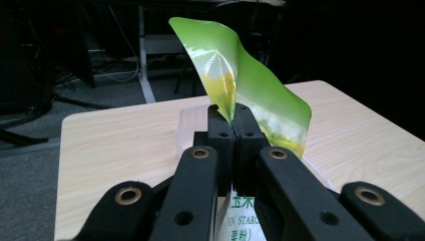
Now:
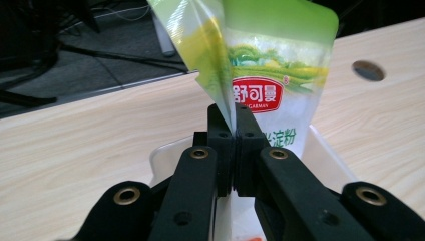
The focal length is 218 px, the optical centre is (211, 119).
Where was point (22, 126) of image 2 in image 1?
[89, 117]
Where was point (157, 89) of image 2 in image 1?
[168, 104]
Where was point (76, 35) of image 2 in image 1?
[71, 89]
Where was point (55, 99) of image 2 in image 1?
[47, 139]
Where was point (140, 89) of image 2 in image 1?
[158, 103]
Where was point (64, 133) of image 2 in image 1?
[116, 120]
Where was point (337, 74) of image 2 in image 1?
hidden
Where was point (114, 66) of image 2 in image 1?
hidden
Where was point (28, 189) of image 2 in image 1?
[100, 143]
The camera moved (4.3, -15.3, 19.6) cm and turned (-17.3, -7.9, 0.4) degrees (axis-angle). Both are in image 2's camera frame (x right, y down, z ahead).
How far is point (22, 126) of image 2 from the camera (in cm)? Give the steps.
Match in image 1: (89, 117)
Lens distortion: small
With the camera's turn undone = (89, 117) rotated by (17.3, 7.9, -0.4) degrees = (121, 52)
Disparity in x = 121 - 22 = 99 px
Pixels from centre = 121 - 211 = -90 px
Depth = (focal length * move right - pixels from centre * move ahead) / disparity = (218 * 4.3 - (-90) * 19.6) / 99 = (937.4 - (-1764)) / 99 = 2701.4 / 99 = 27.3 cm
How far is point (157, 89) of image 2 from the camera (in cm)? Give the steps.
Match in image 1: (168, 104)
Lens distortion: small
With the camera's turn undone = (168, 104) rotated by (17.3, 7.9, -0.4) degrees = (197, 35)
Disparity in y = 35 - 89 = -54 px
Pixels from centre = 35 - 119 = -84 px
Depth = (focal length * move down - pixels from centre * move ahead) / disparity = (218 * (-15.3) - (-84) * 19.6) / (-54) = (-3335.4 - (-1646.4)) / (-54) = -1689 / (-54) = 31.3 cm
